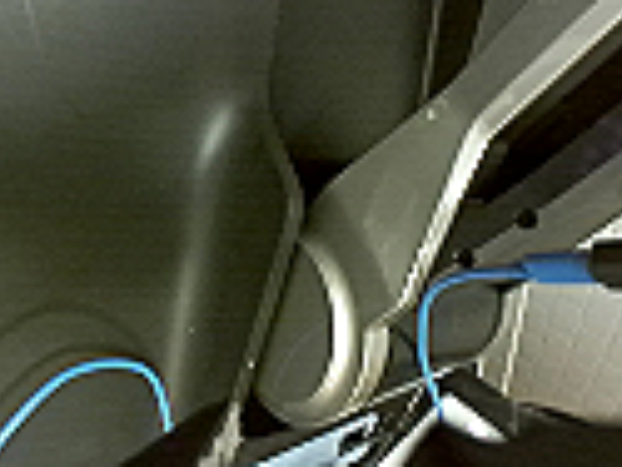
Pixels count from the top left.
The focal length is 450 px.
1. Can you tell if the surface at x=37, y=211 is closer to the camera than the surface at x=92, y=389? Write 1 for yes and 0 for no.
1
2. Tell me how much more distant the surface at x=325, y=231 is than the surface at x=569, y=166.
53 mm.
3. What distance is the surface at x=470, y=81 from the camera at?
206 mm.
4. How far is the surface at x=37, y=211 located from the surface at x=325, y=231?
137 mm.
